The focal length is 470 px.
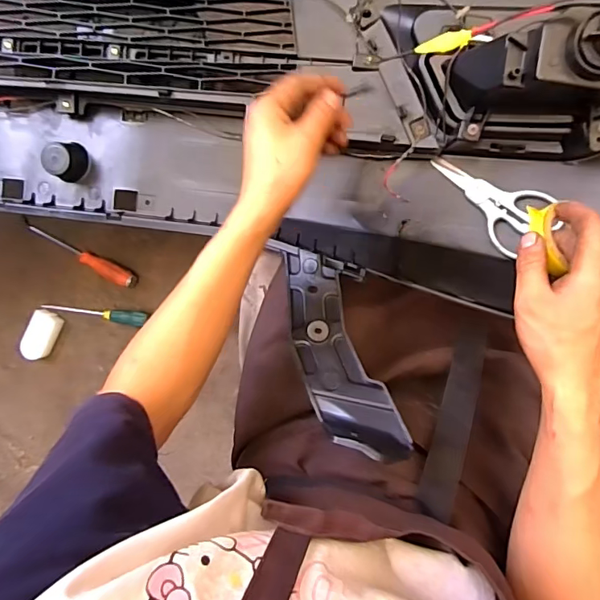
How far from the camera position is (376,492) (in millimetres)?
426

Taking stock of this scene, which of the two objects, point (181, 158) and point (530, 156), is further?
point (181, 158)

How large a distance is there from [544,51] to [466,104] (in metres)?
0.104

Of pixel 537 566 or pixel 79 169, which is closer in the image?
pixel 537 566

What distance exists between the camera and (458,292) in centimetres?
55.5

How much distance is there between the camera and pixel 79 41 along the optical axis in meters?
0.596

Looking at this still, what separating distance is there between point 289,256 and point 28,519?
0.348 metres

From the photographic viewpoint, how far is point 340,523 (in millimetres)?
261

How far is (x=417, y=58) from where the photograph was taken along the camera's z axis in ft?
1.689

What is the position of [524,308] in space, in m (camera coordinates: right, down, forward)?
(0.179, 0.007, 0.375)

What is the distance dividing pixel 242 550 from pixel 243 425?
0.971 feet

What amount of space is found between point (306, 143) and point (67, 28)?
0.426m

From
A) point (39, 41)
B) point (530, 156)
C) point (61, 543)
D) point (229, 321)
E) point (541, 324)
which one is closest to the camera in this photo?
point (61, 543)

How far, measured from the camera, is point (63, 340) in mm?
976

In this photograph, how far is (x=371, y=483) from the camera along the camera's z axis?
430 mm

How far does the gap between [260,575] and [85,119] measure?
0.616 metres

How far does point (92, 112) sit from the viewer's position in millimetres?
633

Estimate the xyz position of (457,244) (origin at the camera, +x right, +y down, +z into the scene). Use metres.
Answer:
(0.182, -0.065, 0.544)

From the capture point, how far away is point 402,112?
528mm

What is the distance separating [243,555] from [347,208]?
0.436m

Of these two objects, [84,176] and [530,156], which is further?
[84,176]

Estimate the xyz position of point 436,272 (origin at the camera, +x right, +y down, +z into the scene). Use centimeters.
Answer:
(16.2, -3.3, 55.8)

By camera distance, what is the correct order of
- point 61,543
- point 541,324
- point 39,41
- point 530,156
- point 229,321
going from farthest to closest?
point 39,41 > point 530,156 > point 229,321 > point 541,324 > point 61,543
